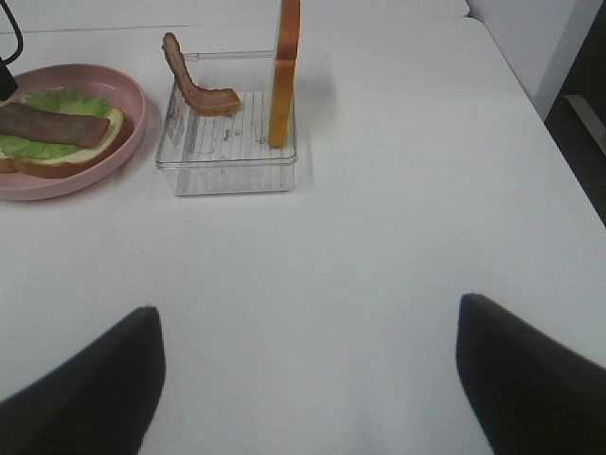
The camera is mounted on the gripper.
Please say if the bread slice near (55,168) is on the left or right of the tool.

left

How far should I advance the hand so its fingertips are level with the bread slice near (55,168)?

360 mm

